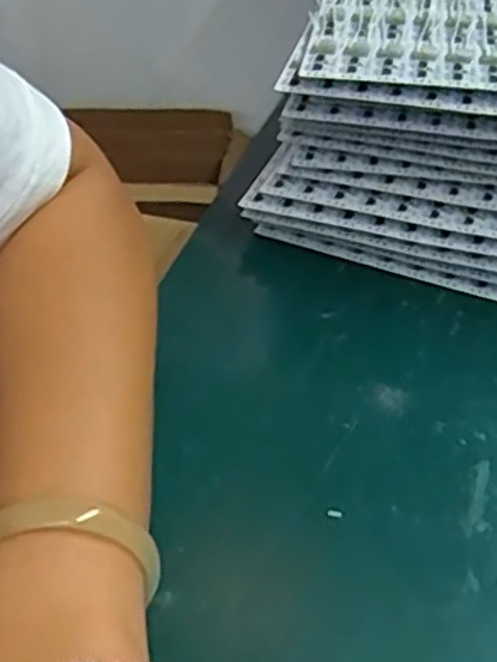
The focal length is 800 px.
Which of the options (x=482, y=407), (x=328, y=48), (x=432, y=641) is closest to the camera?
(x=432, y=641)

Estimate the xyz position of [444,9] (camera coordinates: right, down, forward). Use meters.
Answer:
(0.115, -0.188, 0.451)

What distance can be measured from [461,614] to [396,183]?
231mm

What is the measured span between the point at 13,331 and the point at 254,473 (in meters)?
0.12

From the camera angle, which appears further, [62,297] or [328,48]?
[328,48]

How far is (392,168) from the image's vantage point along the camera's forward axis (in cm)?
43.9

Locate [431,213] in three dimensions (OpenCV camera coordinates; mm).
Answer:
(100, -65, 434)

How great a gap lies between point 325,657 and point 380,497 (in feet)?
0.24

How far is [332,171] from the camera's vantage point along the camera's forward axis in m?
0.45

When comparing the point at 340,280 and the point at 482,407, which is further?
the point at 340,280

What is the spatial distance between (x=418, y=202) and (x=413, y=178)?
0.045 ft

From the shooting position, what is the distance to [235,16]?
1463 millimetres

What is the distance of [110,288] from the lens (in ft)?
1.08

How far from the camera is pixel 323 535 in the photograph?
0.33m

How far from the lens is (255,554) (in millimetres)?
321

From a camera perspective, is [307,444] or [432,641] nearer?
[432,641]

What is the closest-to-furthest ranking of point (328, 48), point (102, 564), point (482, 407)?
1. point (102, 564)
2. point (482, 407)
3. point (328, 48)

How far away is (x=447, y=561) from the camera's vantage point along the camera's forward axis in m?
0.32

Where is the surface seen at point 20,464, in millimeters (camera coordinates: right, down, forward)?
(-74, 43, 269)

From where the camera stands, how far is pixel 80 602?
0.783 ft

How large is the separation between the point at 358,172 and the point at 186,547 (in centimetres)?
22.8

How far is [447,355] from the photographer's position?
402 millimetres

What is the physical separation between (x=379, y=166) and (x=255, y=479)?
0.19m
